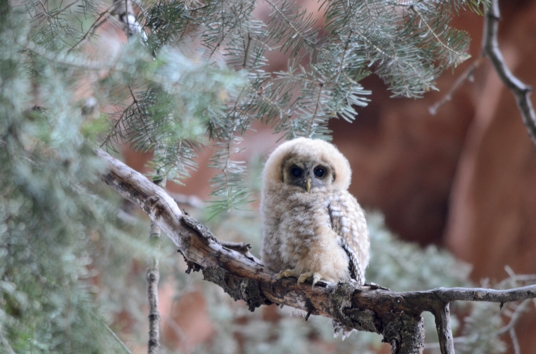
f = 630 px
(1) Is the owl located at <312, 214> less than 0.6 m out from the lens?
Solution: No.
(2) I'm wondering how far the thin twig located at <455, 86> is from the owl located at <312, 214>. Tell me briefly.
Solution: roughly 0.407 m
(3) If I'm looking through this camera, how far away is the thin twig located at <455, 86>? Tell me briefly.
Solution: 1.201 m, roughly.
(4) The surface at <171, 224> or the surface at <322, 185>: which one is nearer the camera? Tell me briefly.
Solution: The surface at <171, 224> is in front.
